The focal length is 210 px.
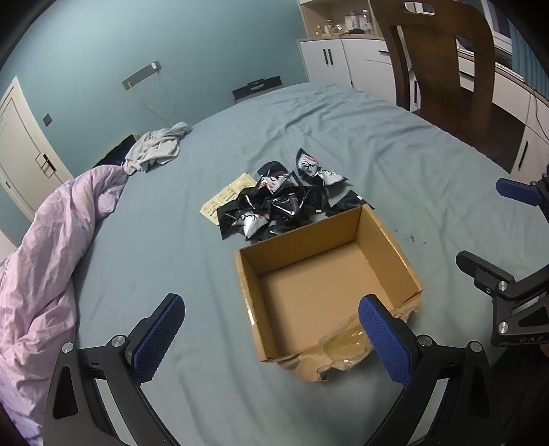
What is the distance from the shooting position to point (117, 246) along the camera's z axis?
453 mm

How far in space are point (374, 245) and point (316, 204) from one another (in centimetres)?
13.3

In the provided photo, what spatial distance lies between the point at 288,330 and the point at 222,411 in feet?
0.478

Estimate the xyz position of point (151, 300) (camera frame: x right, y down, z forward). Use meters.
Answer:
(-0.217, 0.120, 0.324)

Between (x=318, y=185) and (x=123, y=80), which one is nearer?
(x=318, y=185)

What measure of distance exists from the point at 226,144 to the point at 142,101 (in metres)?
1.349

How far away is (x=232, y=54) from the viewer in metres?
1.241

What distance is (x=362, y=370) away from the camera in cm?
19.7

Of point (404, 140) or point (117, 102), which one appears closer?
point (404, 140)

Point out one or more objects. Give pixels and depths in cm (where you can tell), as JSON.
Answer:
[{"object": "lilac duvet", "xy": [45, 247]}, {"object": "open cardboard box", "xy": [326, 285], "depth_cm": 27.4}, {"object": "pale yellow flat packet", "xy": [226, 197]}, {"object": "grey garment", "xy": [158, 148], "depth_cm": 67.8}]

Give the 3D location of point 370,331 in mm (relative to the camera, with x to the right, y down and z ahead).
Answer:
(49, 48, 89)

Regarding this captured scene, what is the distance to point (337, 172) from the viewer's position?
399 millimetres

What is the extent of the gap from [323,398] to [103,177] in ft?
2.930

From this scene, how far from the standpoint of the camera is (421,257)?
257mm

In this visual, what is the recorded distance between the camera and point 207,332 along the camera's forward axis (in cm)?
26.9

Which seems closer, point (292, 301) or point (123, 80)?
point (292, 301)

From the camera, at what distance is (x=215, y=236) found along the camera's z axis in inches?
14.87

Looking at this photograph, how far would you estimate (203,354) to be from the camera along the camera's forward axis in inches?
9.82
